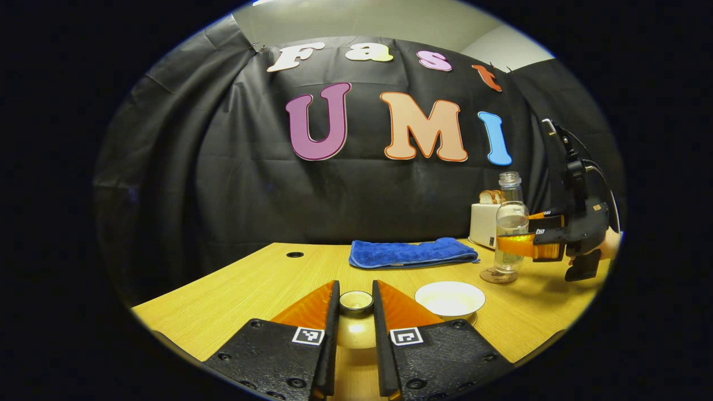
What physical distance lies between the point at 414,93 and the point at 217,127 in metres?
0.793

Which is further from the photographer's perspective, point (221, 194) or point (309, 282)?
point (221, 194)

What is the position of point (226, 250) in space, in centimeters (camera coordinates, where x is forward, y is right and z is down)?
(54.5, -50.4, 21.6)

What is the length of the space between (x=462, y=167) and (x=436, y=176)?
0.123 metres

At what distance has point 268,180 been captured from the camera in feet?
1.980

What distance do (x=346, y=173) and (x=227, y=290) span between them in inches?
20.32

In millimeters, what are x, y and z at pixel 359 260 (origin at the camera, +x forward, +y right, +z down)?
(402, 8, 161)

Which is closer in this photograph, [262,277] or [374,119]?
[262,277]

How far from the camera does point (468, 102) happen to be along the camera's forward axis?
572mm

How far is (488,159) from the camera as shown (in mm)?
577

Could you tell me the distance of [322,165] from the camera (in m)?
0.609

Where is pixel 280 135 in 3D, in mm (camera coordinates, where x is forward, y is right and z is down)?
(599, -284, -279)

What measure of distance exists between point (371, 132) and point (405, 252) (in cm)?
45.6

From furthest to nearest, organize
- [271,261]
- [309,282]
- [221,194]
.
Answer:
[221,194] > [271,261] > [309,282]

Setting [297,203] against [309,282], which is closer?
[309,282]

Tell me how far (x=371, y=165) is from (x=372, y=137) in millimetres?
115

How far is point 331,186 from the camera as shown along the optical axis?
0.611 meters

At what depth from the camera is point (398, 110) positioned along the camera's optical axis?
56.8 cm

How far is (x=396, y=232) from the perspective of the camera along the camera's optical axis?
61.6 centimetres

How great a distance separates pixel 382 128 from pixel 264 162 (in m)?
0.449

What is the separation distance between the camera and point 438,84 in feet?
1.888

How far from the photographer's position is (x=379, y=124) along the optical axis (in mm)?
584

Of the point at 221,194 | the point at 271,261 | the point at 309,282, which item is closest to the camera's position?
the point at 309,282
